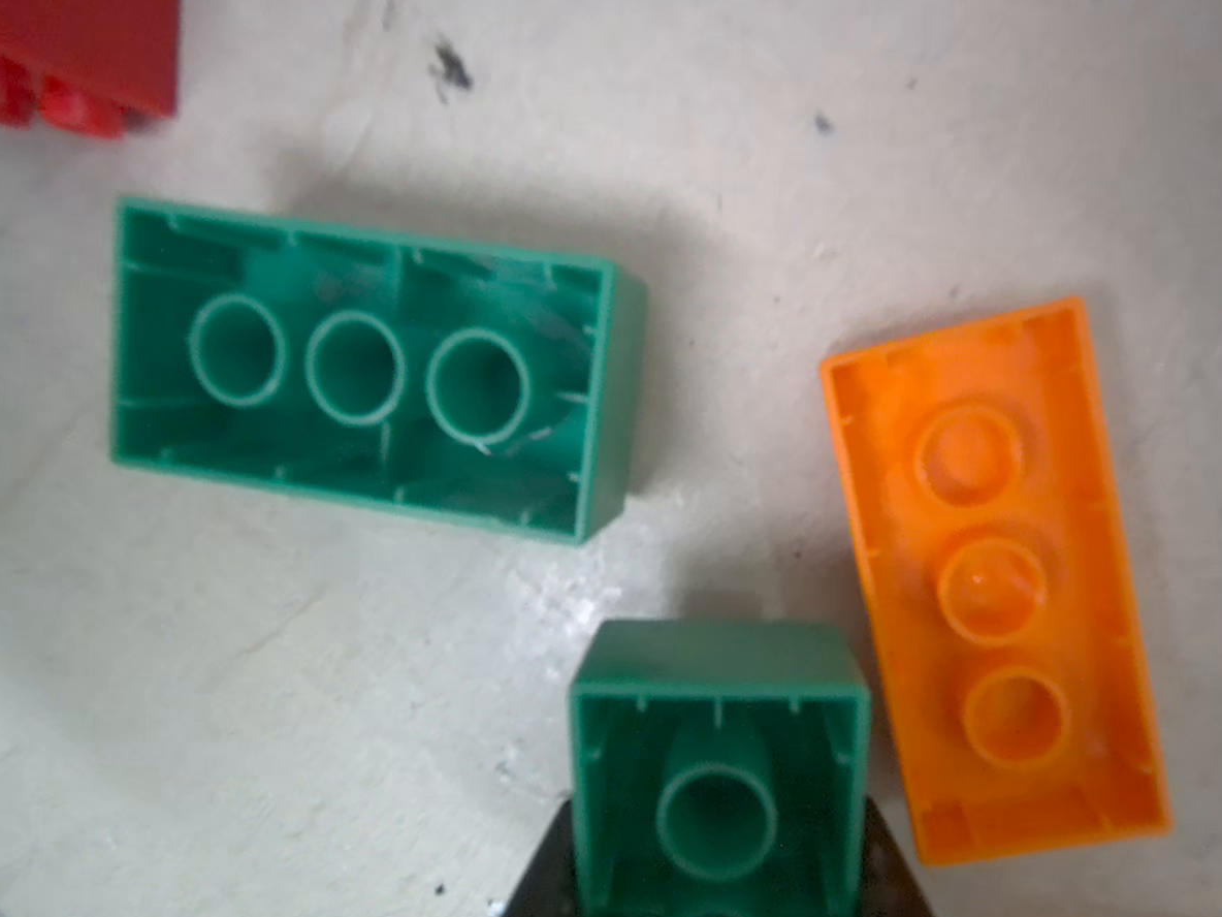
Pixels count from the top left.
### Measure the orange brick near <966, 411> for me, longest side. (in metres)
Approximately 0.065 m.

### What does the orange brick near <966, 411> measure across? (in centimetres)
I'd estimate 3.2 cm.

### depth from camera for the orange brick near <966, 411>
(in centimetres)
I'd say 9.0 cm.

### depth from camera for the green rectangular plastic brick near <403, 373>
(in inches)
About 3.4 in from the camera.

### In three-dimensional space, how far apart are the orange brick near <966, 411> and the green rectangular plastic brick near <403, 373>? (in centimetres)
That's roughly 7.1 cm.

